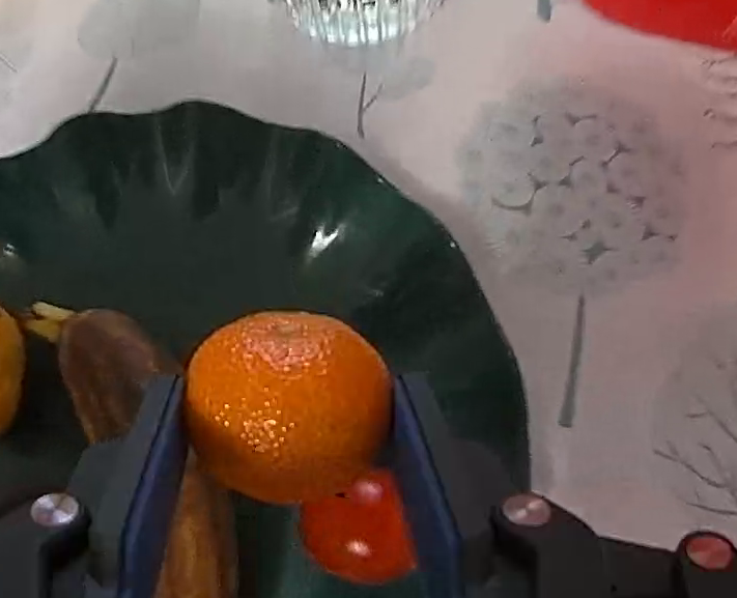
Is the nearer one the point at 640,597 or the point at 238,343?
the point at 640,597

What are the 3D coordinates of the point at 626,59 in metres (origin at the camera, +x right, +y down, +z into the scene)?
(0.107, -0.093, 0.229)

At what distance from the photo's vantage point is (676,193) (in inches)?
8.36

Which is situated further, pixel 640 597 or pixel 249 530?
pixel 249 530

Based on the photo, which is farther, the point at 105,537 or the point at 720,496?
the point at 720,496

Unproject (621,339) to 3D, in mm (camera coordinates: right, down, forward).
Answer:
(85, 15, 200)

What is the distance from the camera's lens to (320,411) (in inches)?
4.24

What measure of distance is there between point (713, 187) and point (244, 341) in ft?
0.62

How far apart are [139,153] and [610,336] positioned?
0.17 metres

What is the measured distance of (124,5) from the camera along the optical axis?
253mm

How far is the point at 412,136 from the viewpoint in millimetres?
225

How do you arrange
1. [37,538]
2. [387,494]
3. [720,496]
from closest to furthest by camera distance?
[37,538] < [387,494] < [720,496]

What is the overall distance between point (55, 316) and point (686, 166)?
0.23 m

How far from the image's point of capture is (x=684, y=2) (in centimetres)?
20.4

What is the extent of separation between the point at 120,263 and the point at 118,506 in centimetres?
14.4

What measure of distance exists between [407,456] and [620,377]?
120 millimetres

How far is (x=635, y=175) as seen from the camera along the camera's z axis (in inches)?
8.48

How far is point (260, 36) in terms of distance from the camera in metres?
0.24

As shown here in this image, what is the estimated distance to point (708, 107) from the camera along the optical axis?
22.1cm

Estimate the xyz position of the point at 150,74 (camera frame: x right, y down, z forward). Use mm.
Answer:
(-90, -93, 240)

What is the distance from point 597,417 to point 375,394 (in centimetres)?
11.0

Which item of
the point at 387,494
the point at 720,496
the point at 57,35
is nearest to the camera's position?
the point at 387,494

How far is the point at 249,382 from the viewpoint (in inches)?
4.27
